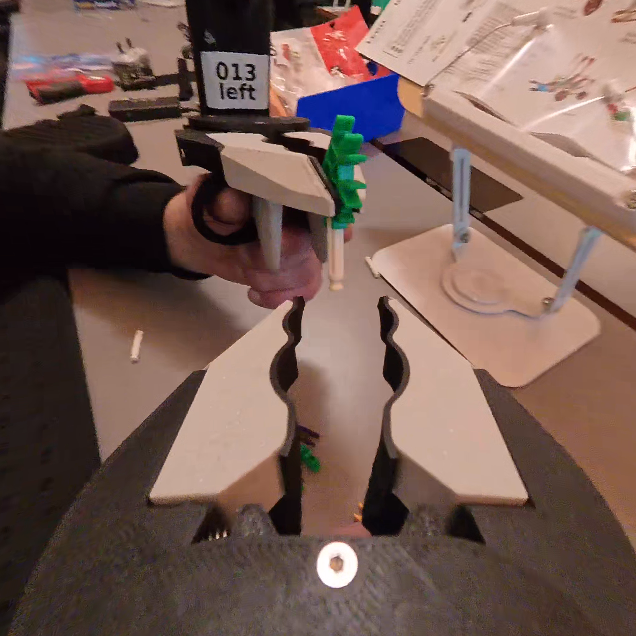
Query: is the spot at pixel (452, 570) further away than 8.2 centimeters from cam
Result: No.
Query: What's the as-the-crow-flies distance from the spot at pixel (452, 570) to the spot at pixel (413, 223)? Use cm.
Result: 47.4 centimeters.
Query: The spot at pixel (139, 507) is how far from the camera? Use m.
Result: 0.061 meters.
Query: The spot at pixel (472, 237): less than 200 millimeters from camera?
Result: No.
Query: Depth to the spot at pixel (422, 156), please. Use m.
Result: 0.608 meters.
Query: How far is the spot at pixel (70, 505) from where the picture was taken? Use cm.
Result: 22.9 centimeters.
